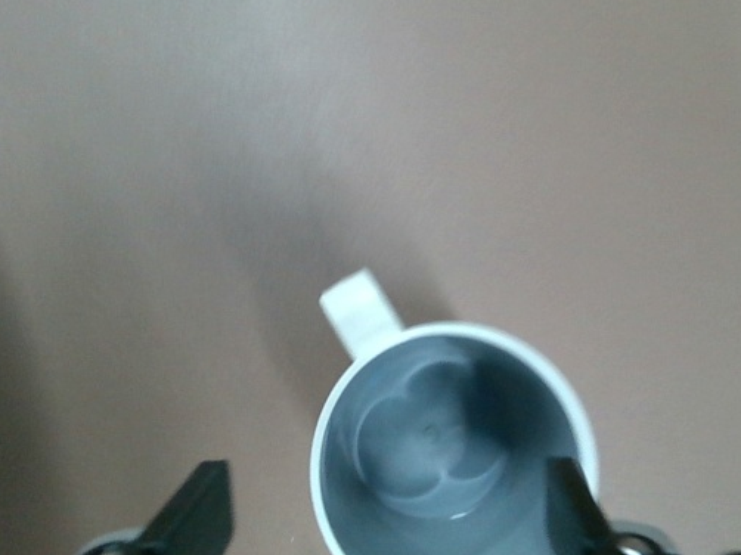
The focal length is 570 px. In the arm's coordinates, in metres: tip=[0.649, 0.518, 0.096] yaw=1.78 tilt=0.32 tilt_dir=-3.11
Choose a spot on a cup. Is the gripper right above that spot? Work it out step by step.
Cup: pixel (445, 418)
Spot straight below the gripper: (389, 438)
Offset right in the picture ≈ 0.025 m
Offset up in the picture ≈ 0.008 m
Picture right, in the arm's axes = (cos(yaw), sin(yaw)) = (cos(1.78), sin(1.78)) = (-0.208, 0.978)
Picture up, in the arm's axes = (-sin(yaw), cos(yaw)) = (-0.978, -0.208)
Move = offset right · picture right + offset up · picture up = 0.025 · (-0.208, 0.978) + 0.008 · (-0.978, -0.208) = (-0.013, 0.023) m
Target = tip + move = (0.649, 0.518) + (-0.013, 0.023) = (0.636, 0.541) m
Length of the move = √((-0.013)² + 0.023²) = 0.026 m
Lined up (within 0.02 m)? 0.026 ≥ 0.02, so no
